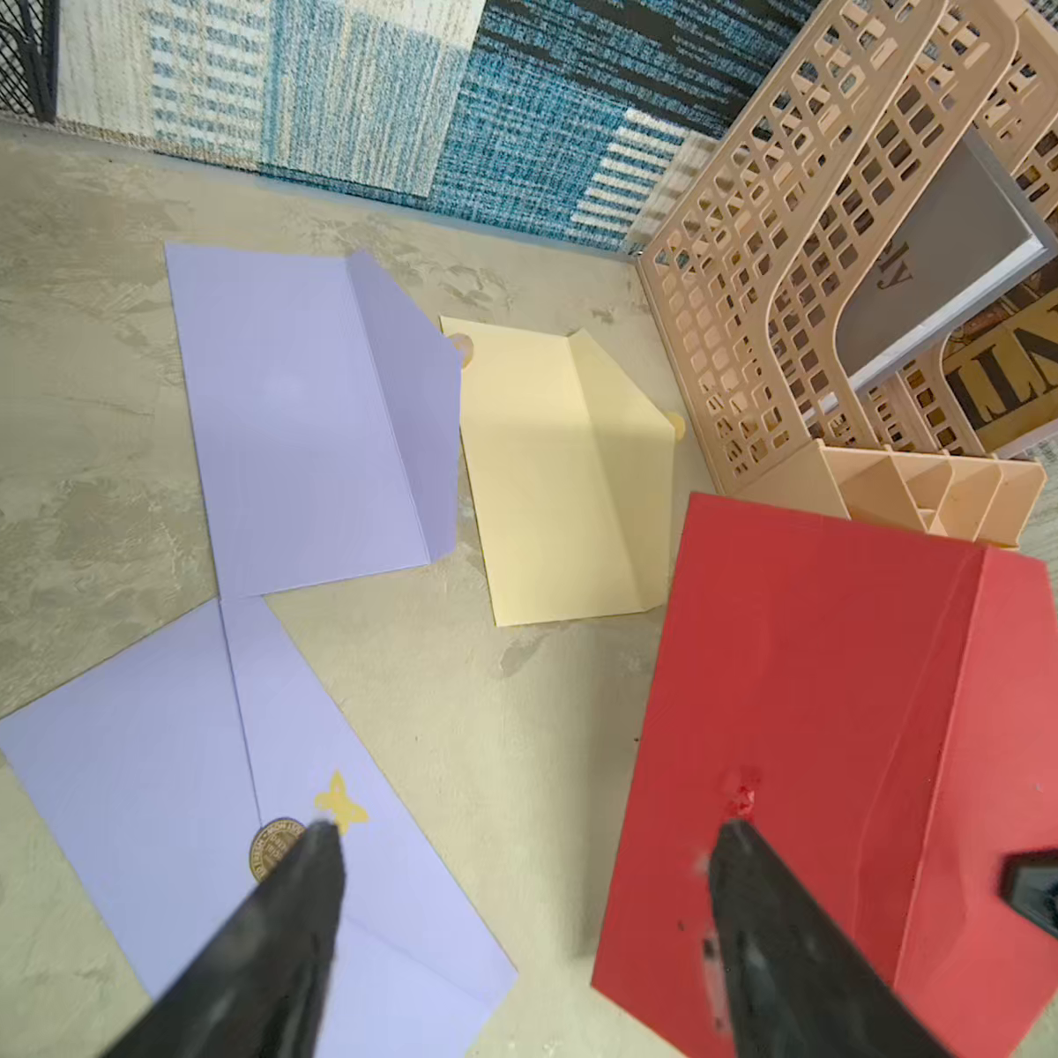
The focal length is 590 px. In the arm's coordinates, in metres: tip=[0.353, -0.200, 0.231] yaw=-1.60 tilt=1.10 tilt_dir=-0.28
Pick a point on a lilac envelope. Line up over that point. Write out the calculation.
Lilac envelope: at (319, 365)
Where the gripper would land: (323, 891)
Gap right in the image ~ -0.052 m
Gap up in the image ~ 0.262 m
Image right, in the arm's axes = (cos(yaw), sin(yaw)) = (cos(-1.60), sin(-1.60)) = (-0.029, -1.000)
Image up, in the arm's axes = (-sin(yaw), cos(yaw)) = (1.000, -0.029)
Move = gap right * image right + gap up * image up = -0.052 * (-0.029, -1.000) + 0.262 * (1.000, -0.029) = (0.264, 0.044) m
Goal = tip + move = (0.353, -0.200) + (0.264, 0.044) = (0.617, -0.156) m
Distance to move = sqrt(0.264**2 + 0.044**2) = 0.268 m
Lined up before moving (within 0.02 m)? 0.268 >= 0.02, so no
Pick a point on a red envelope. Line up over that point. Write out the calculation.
Red envelope: at (860, 714)
Where the gripper would land: (323, 891)
Gap right in the image ~ 0.154 m
Gap up in the image ~ 0.048 m
Image right, in the arm's axes = (cos(yaw), sin(yaw)) = (cos(-1.60), sin(-1.60)) = (-0.029, -1.000)
Image up, in the arm's axes = (-sin(yaw), cos(yaw)) = (1.000, -0.029)
Move = gap right * image right + gap up * image up = 0.154 * (-0.029, -1.000) + 0.048 * (1.000, -0.029) = (0.044, -0.155) m
Goal = tip + move = (0.353, -0.200) + (0.044, -0.155) = (0.397, -0.355) m
Distance to move = sqrt(0.044**2 + (-0.155)**2) = 0.161 m
Lined up before moving (within 0.02 m)? 0.161 >= 0.02, so no
